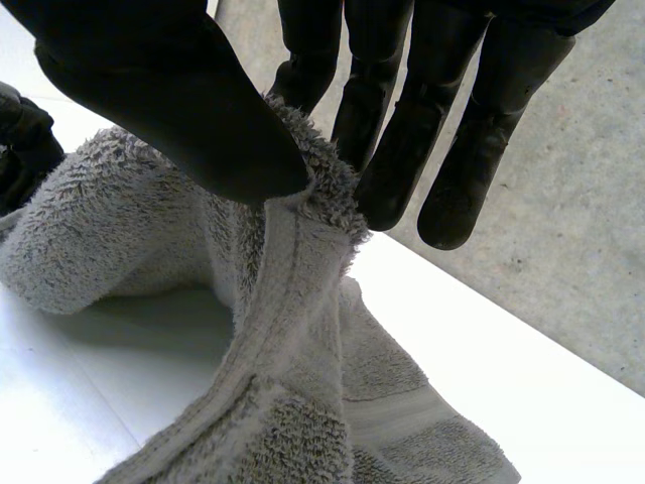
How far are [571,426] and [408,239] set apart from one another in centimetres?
35.9

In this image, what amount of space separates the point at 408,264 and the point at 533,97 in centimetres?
30.2

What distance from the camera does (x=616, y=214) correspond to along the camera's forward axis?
52.7 centimetres

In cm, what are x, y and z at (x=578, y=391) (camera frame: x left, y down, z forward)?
(-32.9, 19.3, 49.7)

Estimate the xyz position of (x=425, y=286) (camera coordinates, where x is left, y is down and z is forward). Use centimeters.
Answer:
(-15.8, 7.1, 58.9)

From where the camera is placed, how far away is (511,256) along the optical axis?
0.611m

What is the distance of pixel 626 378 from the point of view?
0.546m

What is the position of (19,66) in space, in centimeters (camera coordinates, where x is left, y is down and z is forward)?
(49.6, -28.6, 65.2)

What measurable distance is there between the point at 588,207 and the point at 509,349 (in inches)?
8.87

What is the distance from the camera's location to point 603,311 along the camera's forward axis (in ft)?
1.811

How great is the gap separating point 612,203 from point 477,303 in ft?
0.740

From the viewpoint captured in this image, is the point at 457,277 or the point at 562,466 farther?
the point at 457,277

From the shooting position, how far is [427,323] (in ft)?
1.628

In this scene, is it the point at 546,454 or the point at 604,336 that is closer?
the point at 546,454

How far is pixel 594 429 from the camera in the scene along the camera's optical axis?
0.446 meters

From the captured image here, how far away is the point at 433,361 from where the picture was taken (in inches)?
17.05

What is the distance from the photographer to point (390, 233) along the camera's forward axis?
721mm

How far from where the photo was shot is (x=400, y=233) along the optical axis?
28.01 inches

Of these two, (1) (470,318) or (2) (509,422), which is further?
(1) (470,318)

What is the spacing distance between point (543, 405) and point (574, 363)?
0.144 m

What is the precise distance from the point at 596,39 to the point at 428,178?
28.3 cm
